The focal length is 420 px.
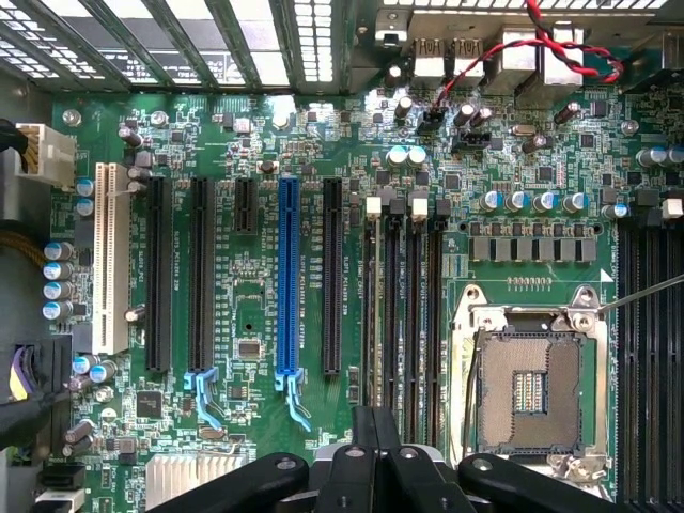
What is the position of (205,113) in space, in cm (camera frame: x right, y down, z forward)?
(-6.6, -7.2, 20.3)

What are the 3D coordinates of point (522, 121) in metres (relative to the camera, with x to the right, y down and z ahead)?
(0.089, -0.069, 0.206)

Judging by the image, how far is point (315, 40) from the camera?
0.157m

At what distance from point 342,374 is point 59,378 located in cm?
13.0

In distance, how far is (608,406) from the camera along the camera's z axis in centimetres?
20.4

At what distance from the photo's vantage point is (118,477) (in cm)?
20.0

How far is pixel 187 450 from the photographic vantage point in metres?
0.200

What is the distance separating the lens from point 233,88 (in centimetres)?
20.0

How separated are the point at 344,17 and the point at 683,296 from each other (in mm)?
204

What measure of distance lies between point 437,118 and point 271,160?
0.080m

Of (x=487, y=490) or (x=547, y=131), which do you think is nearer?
(x=487, y=490)

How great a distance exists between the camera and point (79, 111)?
0.202m

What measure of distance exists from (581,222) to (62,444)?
27.1 centimetres

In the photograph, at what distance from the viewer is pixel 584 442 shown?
0.202 metres

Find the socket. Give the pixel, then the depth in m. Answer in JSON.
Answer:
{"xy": [528, 388], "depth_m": 0.203}

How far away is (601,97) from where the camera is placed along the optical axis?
0.206 metres

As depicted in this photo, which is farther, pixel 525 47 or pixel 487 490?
pixel 525 47
